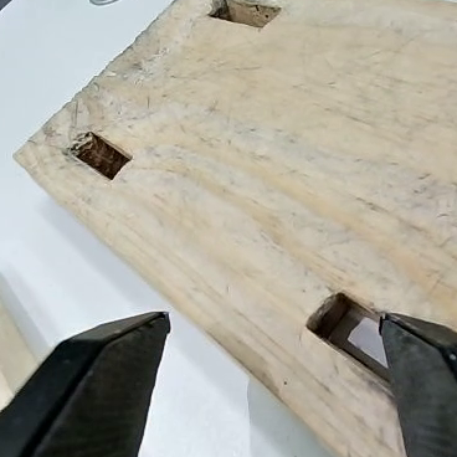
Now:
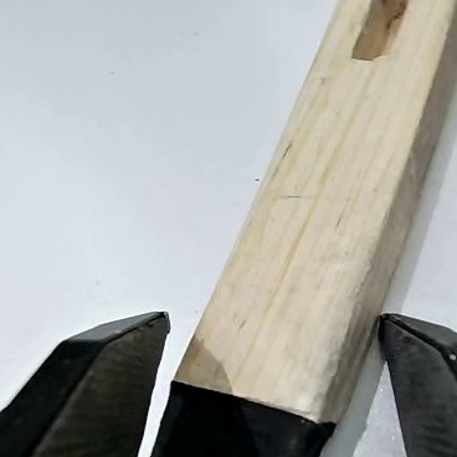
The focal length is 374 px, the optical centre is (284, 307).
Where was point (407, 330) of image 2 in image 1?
on the gripper
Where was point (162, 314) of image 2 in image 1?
on the gripper
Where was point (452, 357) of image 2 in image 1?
on the gripper
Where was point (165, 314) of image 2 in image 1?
on the gripper
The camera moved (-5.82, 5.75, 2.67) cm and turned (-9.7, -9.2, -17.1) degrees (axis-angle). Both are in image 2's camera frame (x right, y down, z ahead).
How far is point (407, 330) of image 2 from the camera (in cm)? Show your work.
In image 1: it moves with the camera, so can't triangulate
Depth by eye ≈ 8.0 cm
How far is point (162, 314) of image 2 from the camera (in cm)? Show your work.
In image 1: it moves with the camera, so can't triangulate
Depth by eye ≈ 9.0 cm
